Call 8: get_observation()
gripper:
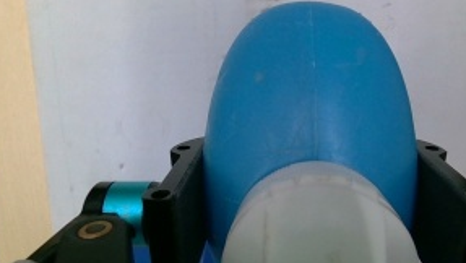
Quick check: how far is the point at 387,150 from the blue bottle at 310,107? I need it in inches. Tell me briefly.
Close to 0.9 in.
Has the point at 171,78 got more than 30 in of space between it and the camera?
no
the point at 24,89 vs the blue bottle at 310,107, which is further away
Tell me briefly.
The point at 24,89 is more distant.
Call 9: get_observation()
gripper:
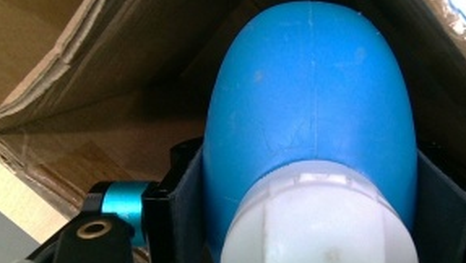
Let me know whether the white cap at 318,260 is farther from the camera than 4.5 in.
no
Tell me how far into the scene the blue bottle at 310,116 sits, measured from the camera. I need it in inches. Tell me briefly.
The blue bottle at 310,116 sits about 3.2 in away.
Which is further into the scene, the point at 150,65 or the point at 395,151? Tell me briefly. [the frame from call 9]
Probably the point at 150,65.
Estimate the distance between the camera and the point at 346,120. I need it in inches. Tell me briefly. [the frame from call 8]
It's about 3.3 in away.
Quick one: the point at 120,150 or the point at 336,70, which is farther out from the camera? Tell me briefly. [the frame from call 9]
The point at 120,150 sits farther back.
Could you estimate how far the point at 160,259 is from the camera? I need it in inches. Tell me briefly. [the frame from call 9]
3.0 in or so.
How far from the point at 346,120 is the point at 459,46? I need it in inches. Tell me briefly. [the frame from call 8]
Around 13.7 in, point to point.
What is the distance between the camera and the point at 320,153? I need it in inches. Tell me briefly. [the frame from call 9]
It's roughly 3.1 in from the lens.
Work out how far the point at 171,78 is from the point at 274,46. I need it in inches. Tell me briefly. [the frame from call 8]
About 12.3 in.
